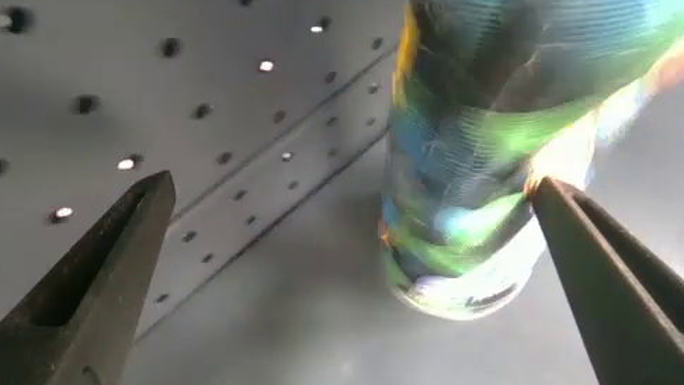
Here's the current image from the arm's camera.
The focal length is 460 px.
Estimate the real-world distance between the spot at pixel 200,21 and the spot at pixel 138,257.
=> 6.7 centimeters.
How far apart are the spot at pixel 434,45 and the spot at pixel 281,375 in real space, point to point?
=> 14.7 centimeters.
the depth at the spot at pixel 563,233?
=> 11.1 centimeters.
What's the distance from my viewpoint to the spot at pixel 434,45?
=> 9.1 centimeters.
Straight-line distance, the spot at pixel 17,267 to the spot at pixel 563,233?
=> 15.2 centimeters.
Depth-wise, which is further back, the spot at pixel 247,159 or the spot at pixel 200,21?
=> The spot at pixel 247,159.
